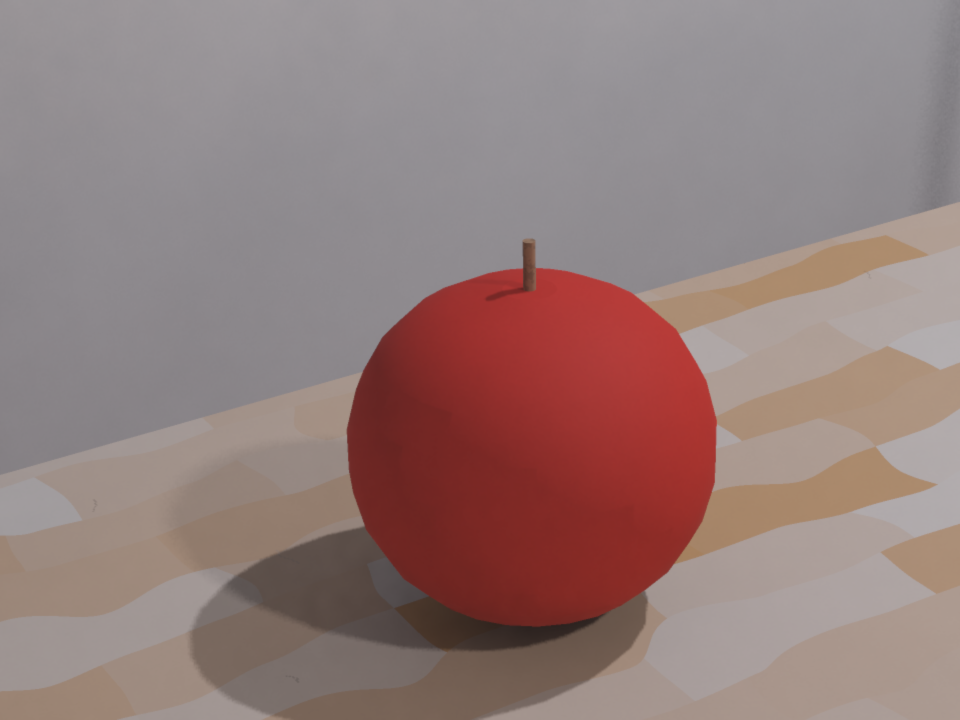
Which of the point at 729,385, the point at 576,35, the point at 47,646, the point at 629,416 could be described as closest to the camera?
the point at 629,416

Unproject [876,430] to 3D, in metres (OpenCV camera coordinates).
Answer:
(0.094, 0.017, 0.520)

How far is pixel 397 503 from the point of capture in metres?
0.42

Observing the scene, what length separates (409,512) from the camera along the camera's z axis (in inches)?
16.39

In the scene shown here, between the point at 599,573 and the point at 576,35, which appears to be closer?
the point at 599,573

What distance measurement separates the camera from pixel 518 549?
0.41 metres

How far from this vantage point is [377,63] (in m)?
0.72

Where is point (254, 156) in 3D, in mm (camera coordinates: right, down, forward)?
(-73, -66, 704)

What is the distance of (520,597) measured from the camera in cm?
41.8

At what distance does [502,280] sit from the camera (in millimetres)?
433

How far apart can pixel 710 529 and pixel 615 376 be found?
7.9 cm

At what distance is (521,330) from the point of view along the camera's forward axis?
0.41m

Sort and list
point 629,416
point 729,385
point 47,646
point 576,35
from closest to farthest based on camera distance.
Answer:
point 629,416
point 47,646
point 729,385
point 576,35

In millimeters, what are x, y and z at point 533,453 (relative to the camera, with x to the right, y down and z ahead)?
(10, 17, 405)

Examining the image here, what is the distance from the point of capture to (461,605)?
0.43 metres

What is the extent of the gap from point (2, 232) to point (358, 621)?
0.27 metres

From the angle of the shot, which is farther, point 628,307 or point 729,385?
point 729,385

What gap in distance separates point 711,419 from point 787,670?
0.168 feet

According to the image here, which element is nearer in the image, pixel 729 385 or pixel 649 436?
pixel 649 436

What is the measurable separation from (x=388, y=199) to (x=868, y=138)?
0.22 meters

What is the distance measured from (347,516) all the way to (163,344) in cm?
23.8

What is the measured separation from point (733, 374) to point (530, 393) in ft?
0.50

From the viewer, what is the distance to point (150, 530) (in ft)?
1.59
